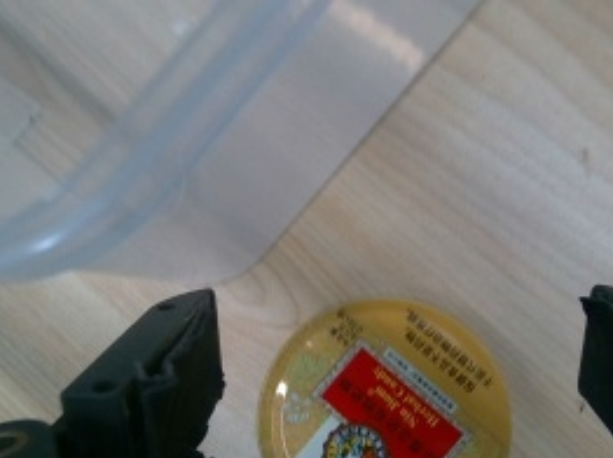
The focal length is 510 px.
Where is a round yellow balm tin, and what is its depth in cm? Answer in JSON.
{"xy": [387, 421], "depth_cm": 13.8}
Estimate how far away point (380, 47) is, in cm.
17.1
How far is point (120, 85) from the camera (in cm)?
17.4
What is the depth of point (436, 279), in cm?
16.3
